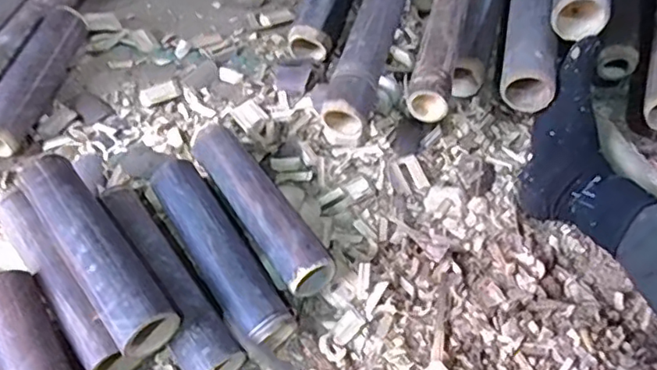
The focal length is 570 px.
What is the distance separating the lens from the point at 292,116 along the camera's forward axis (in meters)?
0.829

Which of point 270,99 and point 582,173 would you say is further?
point 270,99

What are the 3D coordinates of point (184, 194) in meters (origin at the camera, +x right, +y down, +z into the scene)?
(-0.171, 0.012, 0.674)

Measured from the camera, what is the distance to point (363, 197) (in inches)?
29.27

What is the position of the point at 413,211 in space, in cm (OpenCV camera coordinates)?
(11.1, 3.4, 74.1)

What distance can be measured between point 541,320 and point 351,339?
217 mm

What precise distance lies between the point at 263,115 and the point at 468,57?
0.301 metres

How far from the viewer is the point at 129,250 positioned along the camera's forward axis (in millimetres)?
606

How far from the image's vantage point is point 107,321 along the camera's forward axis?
1.810 feet

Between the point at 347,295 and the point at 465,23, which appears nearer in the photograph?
the point at 347,295

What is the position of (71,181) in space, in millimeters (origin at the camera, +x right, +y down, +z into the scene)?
(-292, -4, 646)

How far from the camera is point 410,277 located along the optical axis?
2.222ft

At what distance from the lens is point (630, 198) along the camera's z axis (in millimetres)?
648

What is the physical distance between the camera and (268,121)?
2.689 feet

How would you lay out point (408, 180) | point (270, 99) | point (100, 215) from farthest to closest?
point (270, 99) → point (408, 180) → point (100, 215)

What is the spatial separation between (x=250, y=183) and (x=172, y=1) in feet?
1.601

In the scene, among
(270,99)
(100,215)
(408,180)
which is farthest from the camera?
(270,99)

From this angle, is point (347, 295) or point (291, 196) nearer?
point (347, 295)

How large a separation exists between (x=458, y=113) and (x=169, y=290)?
0.481 metres

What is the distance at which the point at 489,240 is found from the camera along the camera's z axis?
0.711m

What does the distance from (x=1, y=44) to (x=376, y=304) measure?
0.664 metres

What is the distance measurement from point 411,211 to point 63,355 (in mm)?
434

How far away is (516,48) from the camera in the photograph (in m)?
0.747
